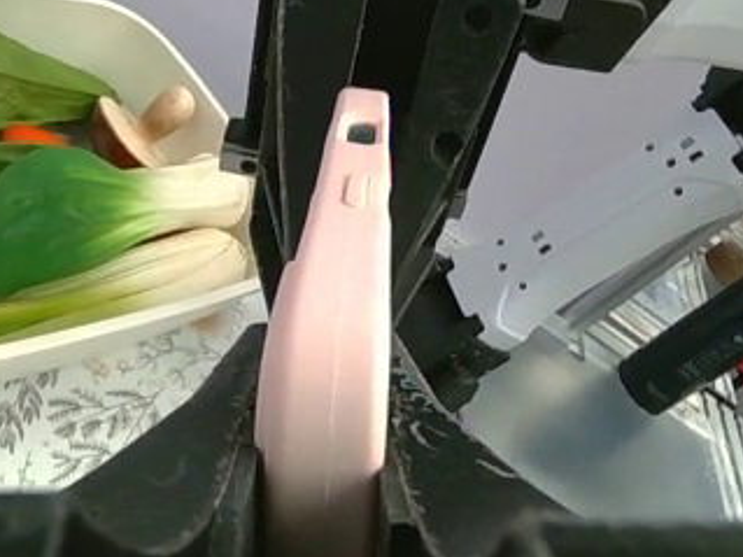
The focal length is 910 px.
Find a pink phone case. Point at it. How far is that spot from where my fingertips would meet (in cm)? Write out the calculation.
Where the fingertips would meet: pixel (315, 350), depth ≈ 14.9 cm
Pink phone case: pixel (327, 362), depth ≈ 9.7 cm
Ahead = object depth − fingertip depth = 9.7 − 14.9 = -5.2 cm
Right of the fingertips ≈ 0.2 cm
Down from the fingertips ≈ -0.5 cm
Distance = √(ahead² + right² + down²) = √((-5.2)² + 0.2² + (-0.5)²) = 5.2 cm
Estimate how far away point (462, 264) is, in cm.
60.8
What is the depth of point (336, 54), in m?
0.226
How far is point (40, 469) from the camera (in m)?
0.515
